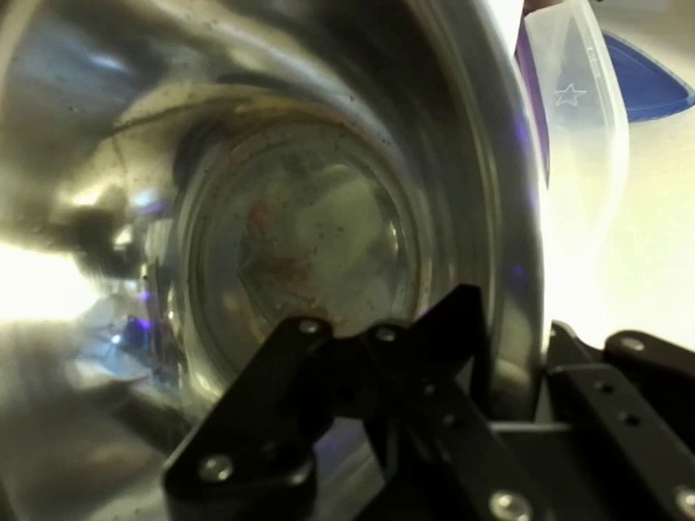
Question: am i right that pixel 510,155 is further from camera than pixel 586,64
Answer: Nope.

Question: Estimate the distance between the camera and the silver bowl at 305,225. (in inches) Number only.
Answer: 9.1

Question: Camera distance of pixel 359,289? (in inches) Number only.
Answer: 8.8

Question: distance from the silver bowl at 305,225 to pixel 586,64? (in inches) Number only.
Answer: 8.9

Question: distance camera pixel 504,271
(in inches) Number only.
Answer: 4.7

